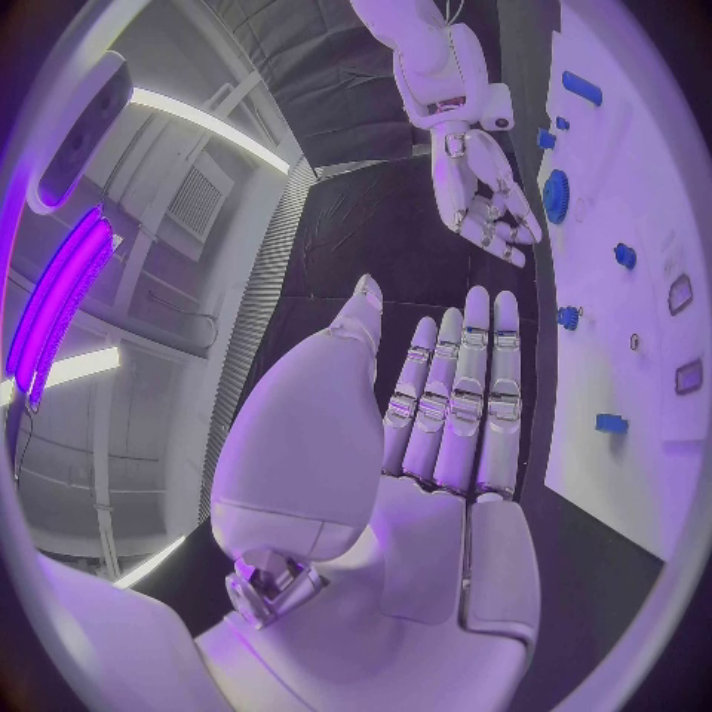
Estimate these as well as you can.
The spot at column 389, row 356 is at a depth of 30.5 inches.
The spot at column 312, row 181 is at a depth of 55.1 inches.
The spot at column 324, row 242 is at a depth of 43.0 inches.
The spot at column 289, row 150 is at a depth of 72.8 inches.
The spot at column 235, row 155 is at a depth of 64.8 inches.
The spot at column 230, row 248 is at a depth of 63.8 inches.
